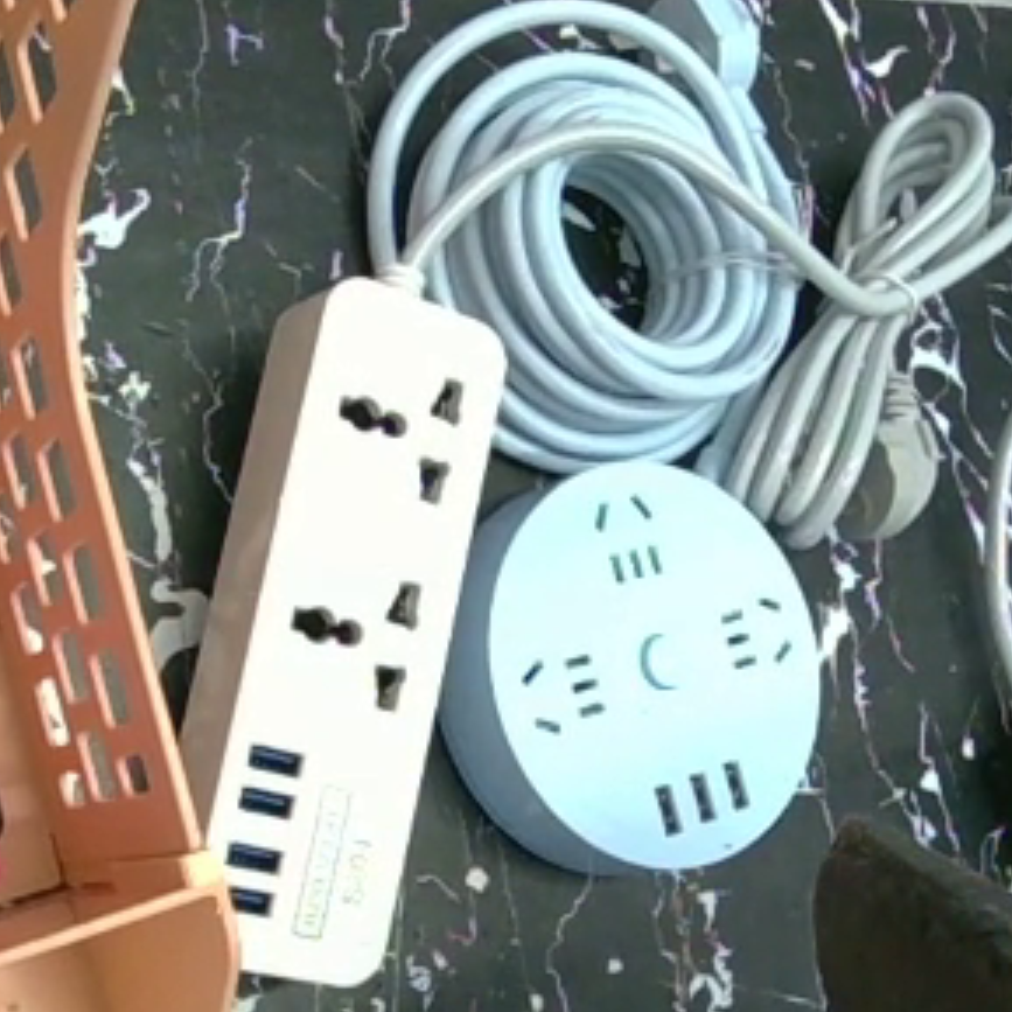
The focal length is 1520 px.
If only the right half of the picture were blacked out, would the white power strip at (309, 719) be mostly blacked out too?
no
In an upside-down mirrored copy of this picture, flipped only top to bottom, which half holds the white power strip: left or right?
left
